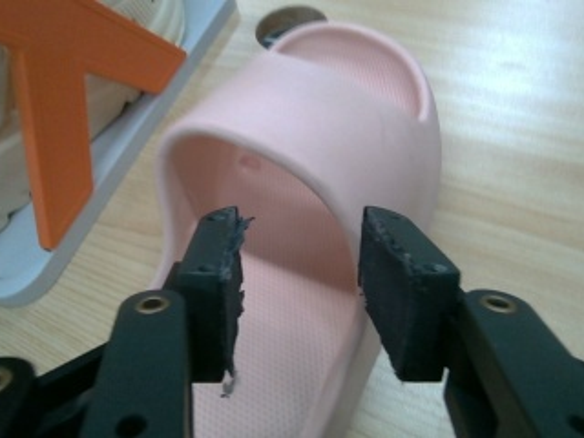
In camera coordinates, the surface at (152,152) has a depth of 22.7 cm.
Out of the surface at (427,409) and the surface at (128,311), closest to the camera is the surface at (128,311).
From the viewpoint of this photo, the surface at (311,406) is 15.6 cm away.
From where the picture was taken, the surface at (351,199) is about 10.8 cm away.
